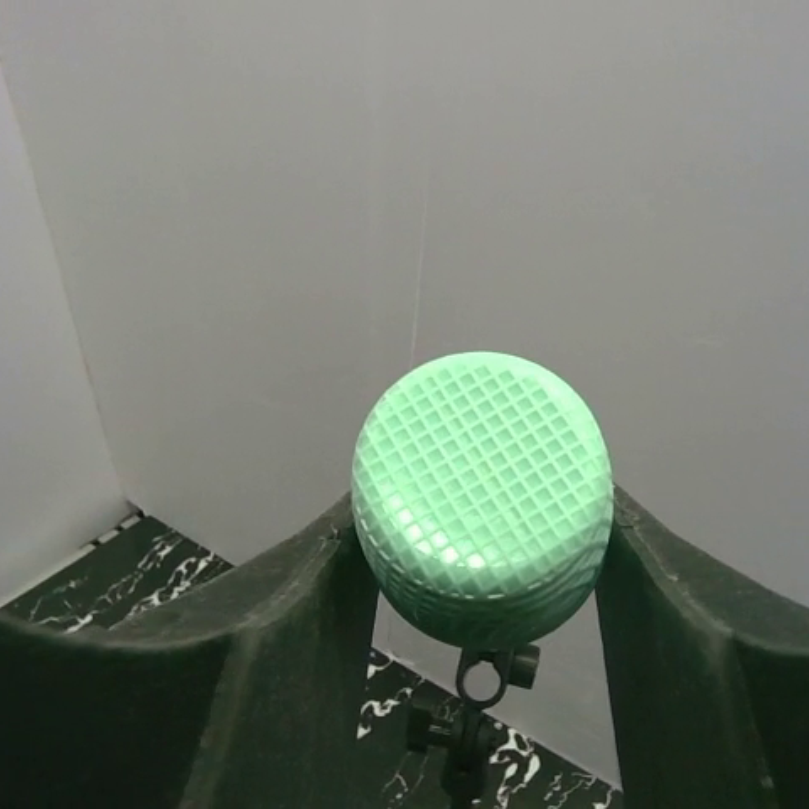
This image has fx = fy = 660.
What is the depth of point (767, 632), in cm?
7.0
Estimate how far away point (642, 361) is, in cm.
39.9
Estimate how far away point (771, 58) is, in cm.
30.3
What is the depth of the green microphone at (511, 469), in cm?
11.6
